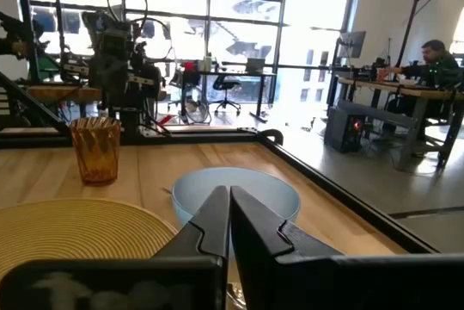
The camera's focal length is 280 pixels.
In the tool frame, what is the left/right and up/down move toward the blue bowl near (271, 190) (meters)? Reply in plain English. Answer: You'd move 0.086 metres right and 0.146 metres down.
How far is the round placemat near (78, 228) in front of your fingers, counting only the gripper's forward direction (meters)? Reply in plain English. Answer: About 0.230 metres along the axis.
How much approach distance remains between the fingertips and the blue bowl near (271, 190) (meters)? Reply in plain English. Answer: The blue bowl: 0.282 metres.
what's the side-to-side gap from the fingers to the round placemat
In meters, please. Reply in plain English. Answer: It's 0.189 metres left.
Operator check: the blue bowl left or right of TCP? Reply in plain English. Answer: Right, that's it.
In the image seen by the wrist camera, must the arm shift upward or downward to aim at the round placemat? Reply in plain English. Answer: That's a move down.
